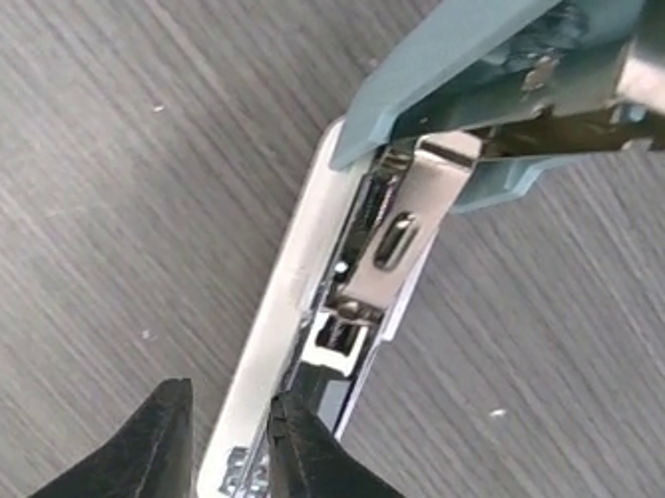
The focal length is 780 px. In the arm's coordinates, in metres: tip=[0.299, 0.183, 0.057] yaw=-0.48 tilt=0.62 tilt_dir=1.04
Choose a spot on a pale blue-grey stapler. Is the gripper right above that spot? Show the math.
Pale blue-grey stapler: pixel (598, 12)
Going straight down, the gripper lands at: (223, 338)
Offset right in the picture ≈ 0.036 m
Offset up in the picture ≈ 0.065 m
Picture right, in the arm's axes = (cos(yaw), sin(yaw)) = (cos(-0.48), sin(-0.48)) = (0.887, -0.462)
Picture up, in the arm's axes = (-sin(yaw), cos(yaw)) = (0.462, 0.887)
Move = offset right · picture right + offset up · picture up = 0.036 · (0.887, -0.462) + 0.065 · (0.462, 0.887) = (0.062, 0.041) m
New position = tip + move = (0.299, 0.183) + (0.062, 0.041) = (0.361, 0.224) m
Length of the move = √(0.062² + 0.041²) = 0.074 m
Lined up (within 0.02 m)? 0.074 ≥ 0.02, so no
